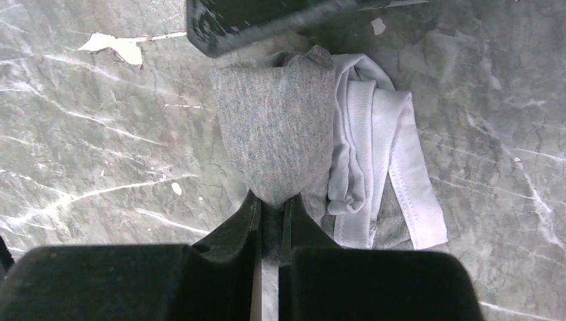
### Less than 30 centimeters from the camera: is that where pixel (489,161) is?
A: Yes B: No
A: Yes

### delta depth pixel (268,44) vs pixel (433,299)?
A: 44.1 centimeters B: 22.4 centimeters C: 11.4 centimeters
C: 11.4 centimeters

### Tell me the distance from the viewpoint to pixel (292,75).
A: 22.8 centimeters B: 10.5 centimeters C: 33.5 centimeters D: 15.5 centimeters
B: 10.5 centimeters

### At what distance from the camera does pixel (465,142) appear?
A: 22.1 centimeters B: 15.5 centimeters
B: 15.5 centimeters

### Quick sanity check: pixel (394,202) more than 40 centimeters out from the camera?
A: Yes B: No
B: No

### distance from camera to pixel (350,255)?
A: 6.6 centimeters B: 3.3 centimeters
B: 3.3 centimeters

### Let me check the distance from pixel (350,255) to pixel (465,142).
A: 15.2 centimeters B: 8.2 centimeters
A: 15.2 centimeters

